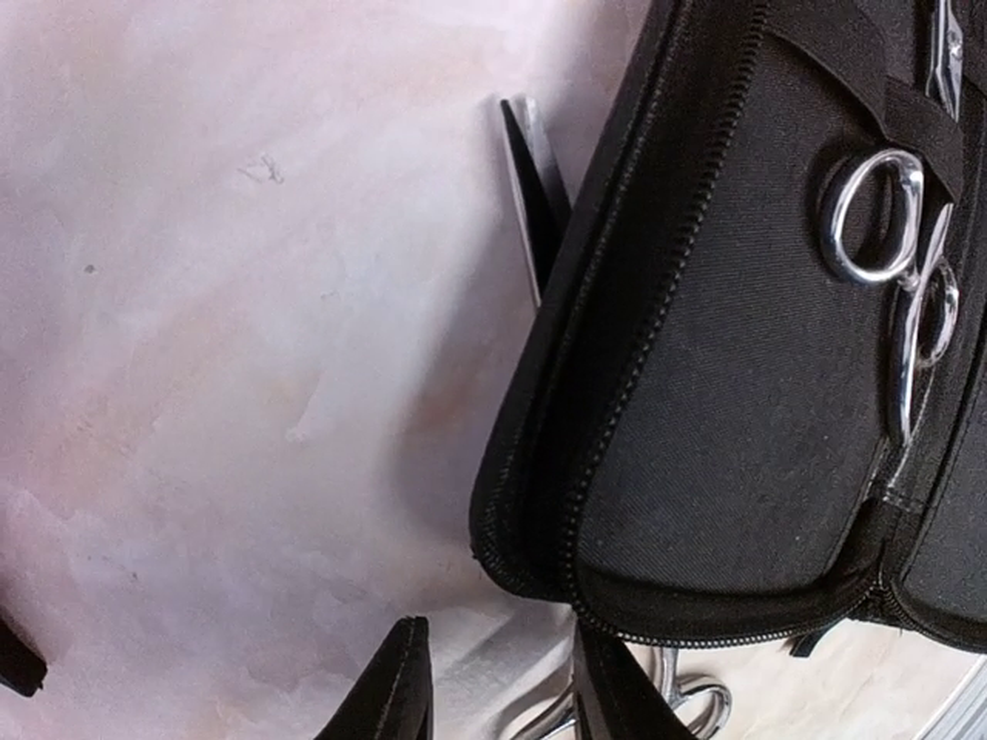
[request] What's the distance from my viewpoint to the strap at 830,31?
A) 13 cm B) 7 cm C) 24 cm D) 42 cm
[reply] B) 7 cm
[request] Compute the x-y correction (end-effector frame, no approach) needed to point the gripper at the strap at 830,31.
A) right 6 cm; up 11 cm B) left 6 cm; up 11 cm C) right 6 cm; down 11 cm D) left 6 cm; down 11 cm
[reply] A) right 6 cm; up 11 cm
